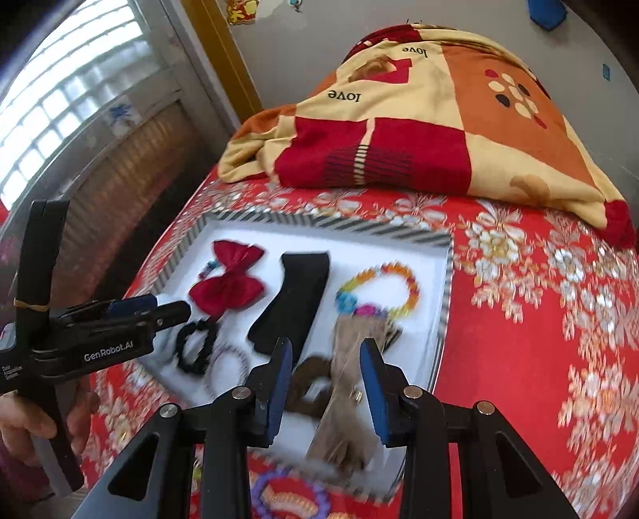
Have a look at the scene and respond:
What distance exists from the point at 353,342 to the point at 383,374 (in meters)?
0.091

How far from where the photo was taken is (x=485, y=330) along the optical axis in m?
0.184

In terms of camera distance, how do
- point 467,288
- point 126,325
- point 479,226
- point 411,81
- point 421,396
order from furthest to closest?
point 411,81
point 479,226
point 467,288
point 126,325
point 421,396

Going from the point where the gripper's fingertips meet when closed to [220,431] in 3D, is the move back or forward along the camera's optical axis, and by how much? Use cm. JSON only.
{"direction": "back", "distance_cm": 7.2}

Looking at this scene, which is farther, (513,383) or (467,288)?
(467,288)

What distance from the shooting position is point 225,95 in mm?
514

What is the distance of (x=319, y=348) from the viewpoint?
0.707 ft

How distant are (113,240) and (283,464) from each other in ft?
1.786

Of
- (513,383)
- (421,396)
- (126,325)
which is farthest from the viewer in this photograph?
(513,383)

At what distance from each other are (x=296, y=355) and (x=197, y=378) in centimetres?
12.0

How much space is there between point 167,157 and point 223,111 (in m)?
0.231

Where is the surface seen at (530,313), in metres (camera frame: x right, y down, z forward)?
(0.204, 0.030, 0.176)

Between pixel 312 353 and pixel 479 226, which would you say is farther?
pixel 479 226

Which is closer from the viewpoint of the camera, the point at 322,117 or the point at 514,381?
the point at 514,381

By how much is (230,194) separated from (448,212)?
35.4 cm

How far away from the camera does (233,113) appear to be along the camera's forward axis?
571 millimetres

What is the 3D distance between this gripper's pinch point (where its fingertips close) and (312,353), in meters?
0.090

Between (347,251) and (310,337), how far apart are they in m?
0.101

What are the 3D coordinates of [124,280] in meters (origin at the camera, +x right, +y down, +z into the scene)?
(-0.453, -0.005, 0.434)

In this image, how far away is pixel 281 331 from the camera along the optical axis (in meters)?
0.204

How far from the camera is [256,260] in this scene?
290 millimetres

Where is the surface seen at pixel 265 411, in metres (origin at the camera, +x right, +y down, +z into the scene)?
(-0.019, 0.042, 0.072)

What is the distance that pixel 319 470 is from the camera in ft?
0.488

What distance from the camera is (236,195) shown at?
1.292 ft

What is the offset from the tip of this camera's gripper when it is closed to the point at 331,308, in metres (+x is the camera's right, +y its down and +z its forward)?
(0.008, -0.012, 0.104)

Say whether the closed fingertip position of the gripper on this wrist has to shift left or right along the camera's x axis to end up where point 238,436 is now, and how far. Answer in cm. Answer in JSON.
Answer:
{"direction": "left", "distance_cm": 2.5}

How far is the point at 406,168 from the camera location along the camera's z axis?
26.2 cm
